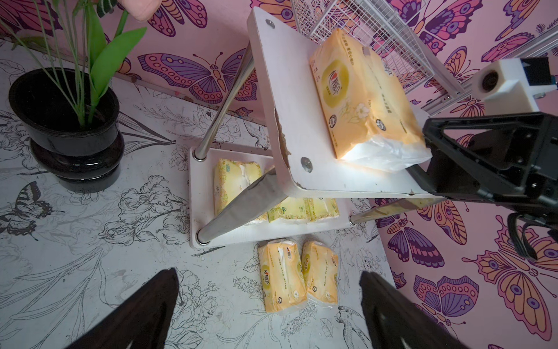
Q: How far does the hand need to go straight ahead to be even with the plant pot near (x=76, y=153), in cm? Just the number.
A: 17
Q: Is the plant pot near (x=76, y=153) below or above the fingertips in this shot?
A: above
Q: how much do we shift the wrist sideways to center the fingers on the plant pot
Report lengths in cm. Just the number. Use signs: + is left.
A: 25
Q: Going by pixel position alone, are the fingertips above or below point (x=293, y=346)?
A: above
